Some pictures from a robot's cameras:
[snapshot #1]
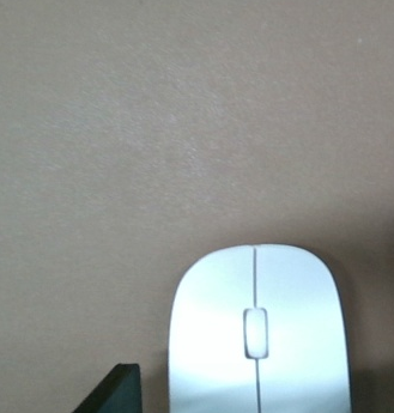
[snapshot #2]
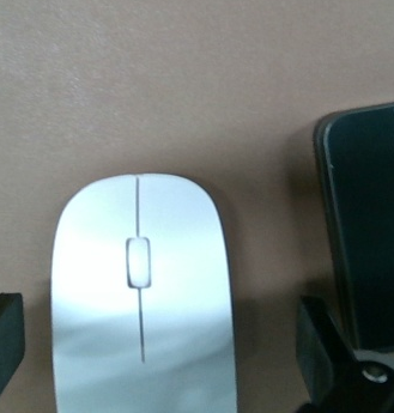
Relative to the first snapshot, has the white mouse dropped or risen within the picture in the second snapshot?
risen
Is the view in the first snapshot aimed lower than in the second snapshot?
no
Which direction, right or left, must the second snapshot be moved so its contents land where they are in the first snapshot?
right
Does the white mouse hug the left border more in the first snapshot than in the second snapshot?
no
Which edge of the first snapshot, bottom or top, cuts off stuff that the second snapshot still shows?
bottom
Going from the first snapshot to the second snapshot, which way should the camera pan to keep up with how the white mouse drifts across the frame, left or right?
left
